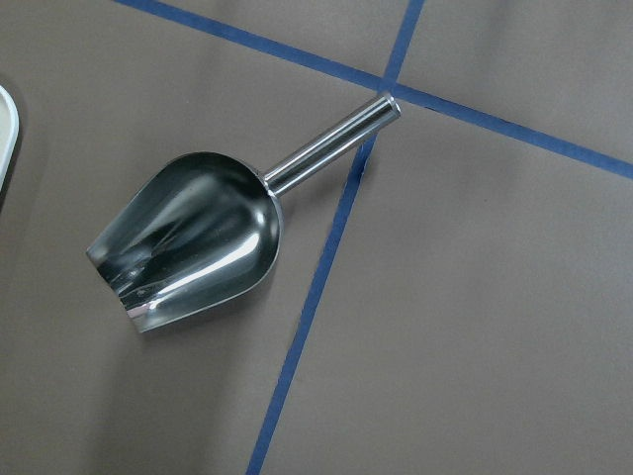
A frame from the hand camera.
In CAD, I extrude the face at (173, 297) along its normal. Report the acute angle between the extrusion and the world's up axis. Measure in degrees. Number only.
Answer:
8
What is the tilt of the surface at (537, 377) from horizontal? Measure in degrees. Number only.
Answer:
0
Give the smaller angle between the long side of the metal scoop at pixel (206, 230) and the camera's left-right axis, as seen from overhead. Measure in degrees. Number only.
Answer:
36
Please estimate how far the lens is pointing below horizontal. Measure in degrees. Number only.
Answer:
86
